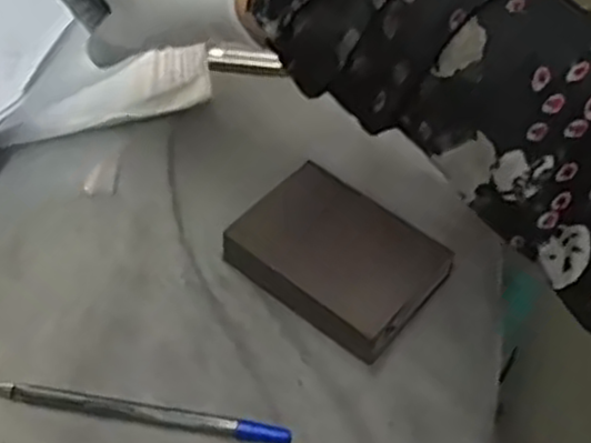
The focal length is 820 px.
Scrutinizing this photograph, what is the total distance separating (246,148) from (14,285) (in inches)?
5.98

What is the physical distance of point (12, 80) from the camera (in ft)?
1.57

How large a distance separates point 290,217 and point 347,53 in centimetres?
11.6

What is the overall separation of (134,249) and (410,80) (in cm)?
18.6

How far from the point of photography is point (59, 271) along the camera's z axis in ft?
1.41

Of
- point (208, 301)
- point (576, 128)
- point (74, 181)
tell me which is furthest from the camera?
point (74, 181)

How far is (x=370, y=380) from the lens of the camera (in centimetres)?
38.8

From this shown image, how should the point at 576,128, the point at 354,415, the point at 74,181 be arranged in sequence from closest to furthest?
the point at 576,128 < the point at 354,415 < the point at 74,181

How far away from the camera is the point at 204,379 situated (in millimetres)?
388

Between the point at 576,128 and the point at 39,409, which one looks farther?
the point at 39,409

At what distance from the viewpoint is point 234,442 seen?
0.37 metres

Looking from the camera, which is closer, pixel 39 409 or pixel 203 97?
pixel 39 409

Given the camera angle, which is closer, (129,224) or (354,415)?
(354,415)

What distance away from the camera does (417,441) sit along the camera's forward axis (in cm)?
36.7

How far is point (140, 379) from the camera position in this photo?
0.39 meters

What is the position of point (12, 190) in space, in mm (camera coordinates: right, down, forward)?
(-153, -16, 456)

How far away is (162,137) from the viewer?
0.48 m

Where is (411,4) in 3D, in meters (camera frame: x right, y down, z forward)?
(0.045, -0.083, 0.318)

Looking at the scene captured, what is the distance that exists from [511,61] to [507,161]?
38mm

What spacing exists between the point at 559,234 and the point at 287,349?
0.480 ft

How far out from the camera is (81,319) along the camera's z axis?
0.41m

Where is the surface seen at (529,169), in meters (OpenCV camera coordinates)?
(0.089, -0.020, 0.307)

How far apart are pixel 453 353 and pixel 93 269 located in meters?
0.19
